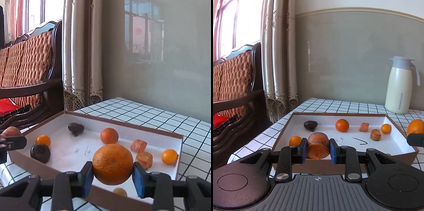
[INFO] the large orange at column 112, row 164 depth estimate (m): 0.12
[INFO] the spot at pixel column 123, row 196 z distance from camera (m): 0.20
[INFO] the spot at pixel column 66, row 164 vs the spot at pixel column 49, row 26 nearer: spot at pixel column 66, row 164
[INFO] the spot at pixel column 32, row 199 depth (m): 0.07
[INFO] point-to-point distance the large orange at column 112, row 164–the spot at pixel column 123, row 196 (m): 0.11
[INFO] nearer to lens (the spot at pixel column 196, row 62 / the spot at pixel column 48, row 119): spot at pixel column 48, row 119
